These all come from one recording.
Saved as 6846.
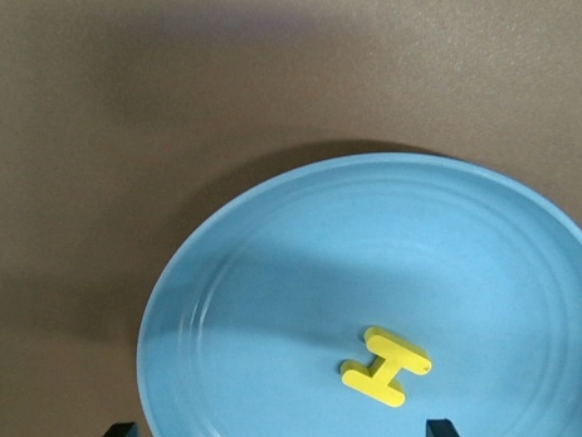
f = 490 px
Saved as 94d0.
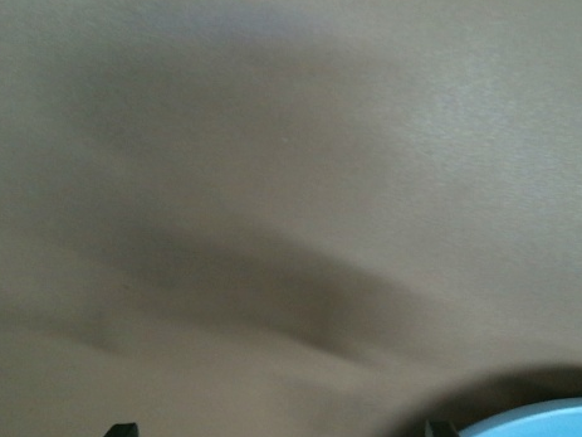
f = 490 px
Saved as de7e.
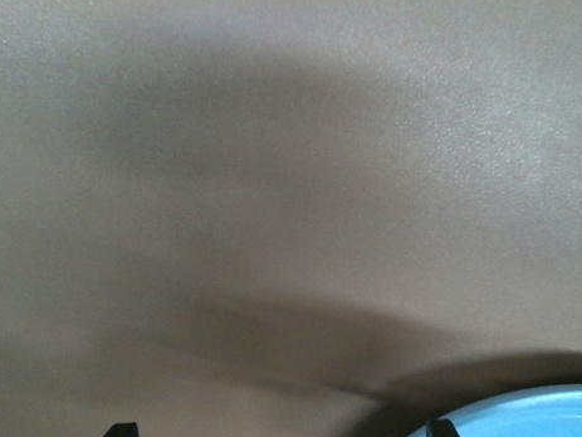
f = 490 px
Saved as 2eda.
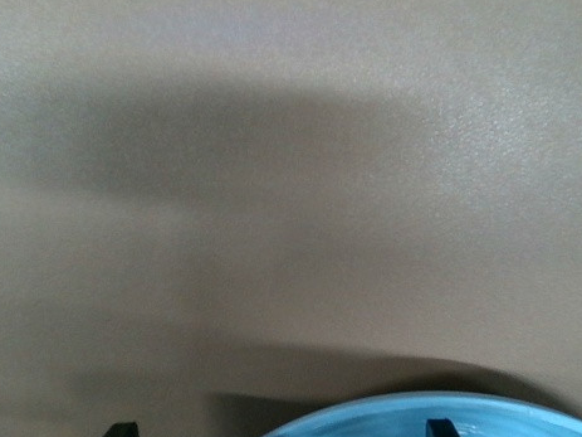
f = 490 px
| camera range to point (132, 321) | 16.3 cm |
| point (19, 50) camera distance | 15.3 cm |
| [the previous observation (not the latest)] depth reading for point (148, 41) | 16.8 cm |
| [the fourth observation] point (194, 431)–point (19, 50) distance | 13.4 cm |
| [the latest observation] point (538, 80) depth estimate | 13.9 cm |
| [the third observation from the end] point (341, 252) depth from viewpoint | 19.2 cm |
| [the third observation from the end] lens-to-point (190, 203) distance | 19.3 cm |
